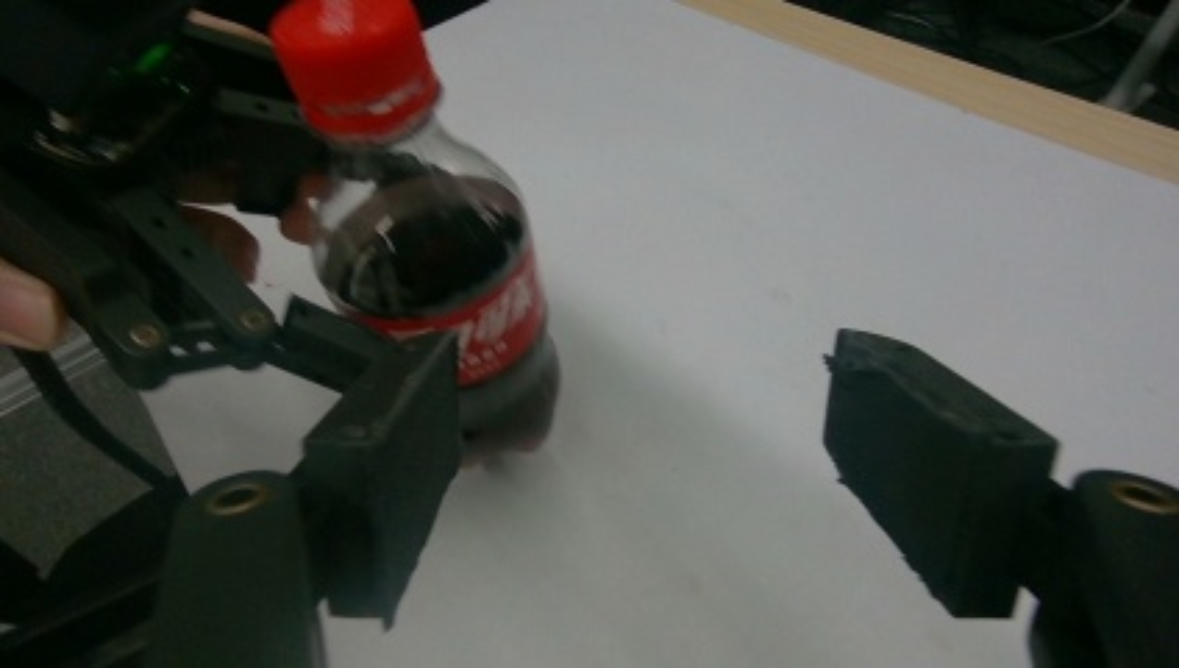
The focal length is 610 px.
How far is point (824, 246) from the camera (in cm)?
33.6
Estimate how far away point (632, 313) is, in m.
0.317
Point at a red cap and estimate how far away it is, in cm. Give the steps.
Position in the image: (348, 48)
Edge pixels: (285, 68), (429, 68)
Size in pixels = 429 − 285 = 144 px
Physical size ≈ 3.0 cm
Distance = focal length × physical size ÷ size in pixels = 610 × 3.0 ÷ 144 = 12.7 cm
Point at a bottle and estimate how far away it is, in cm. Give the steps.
Position in the image: (424, 254)
Edge pixels: (313, 247), (520, 202)
Size in pixels = √((520 − 313)² + (247 − 202)²) = 212 px
Physical size ≈ 5.5 cm
Distance = focal length × physical size ÷ size in pixels = 610 × 5.5 ÷ 212 = 15.8 cm
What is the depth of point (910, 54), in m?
0.486
